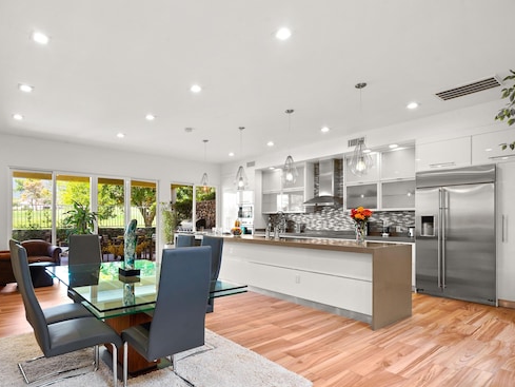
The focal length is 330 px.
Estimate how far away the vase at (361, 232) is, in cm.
409.2
